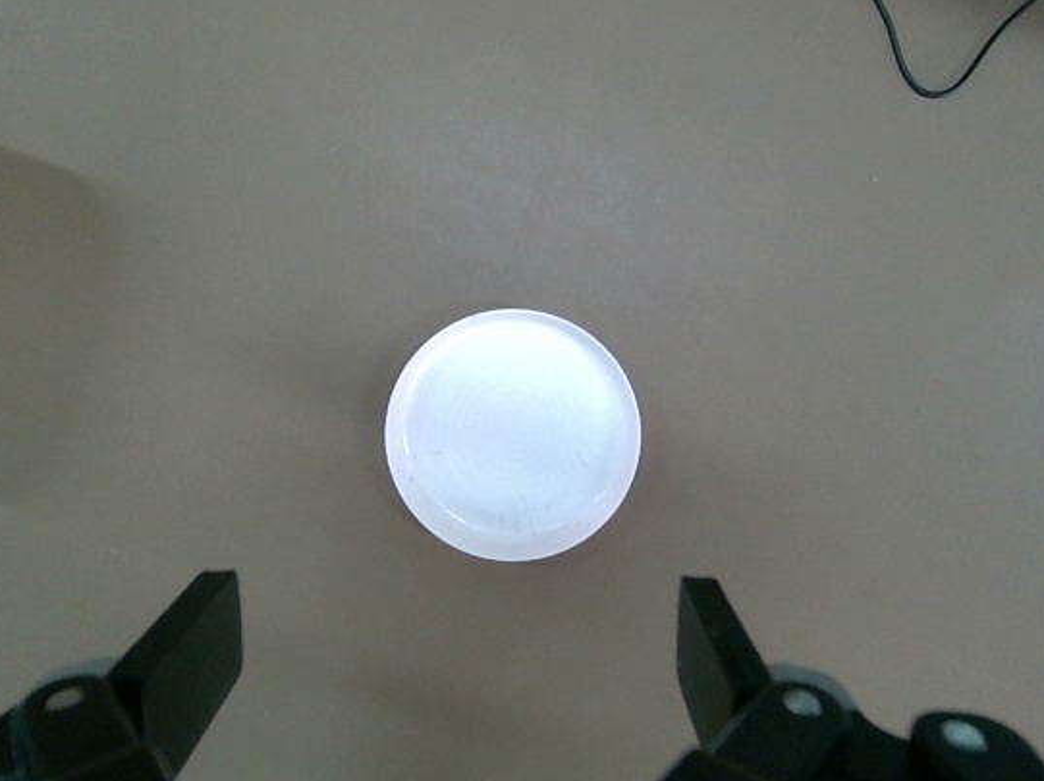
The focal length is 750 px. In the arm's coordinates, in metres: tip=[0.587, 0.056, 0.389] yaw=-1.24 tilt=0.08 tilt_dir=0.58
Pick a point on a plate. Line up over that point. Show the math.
Plate: at (514, 415)
Going straight down, the gripper lands at: (508, 385)
Offset right in the picture ~ 0.005 m
Offset up in the picture ~ -0.023 m
Picture right, in the arm's axes = (cos(yaw), sin(yaw)) = (cos(-1.24), sin(-1.24)) = (0.325, -0.946)
Picture up, in the arm's axes = (-sin(yaw), cos(yaw)) = (0.946, 0.325)
Move = offset right * picture right + offset up * picture up = 0.005 * (0.325, -0.946) + (-0.023) * (0.946, 0.325) = (-0.020, -0.012) m
New position = tip + move = (0.587, 0.056) + (-0.020, -0.012) = (0.567, 0.044) m
Length of the move = sqrt((-0.020)**2 + (-0.012)**2) = 0.023 m
Already lined up (within 0.02 m)? 0.023 >= 0.02, so no
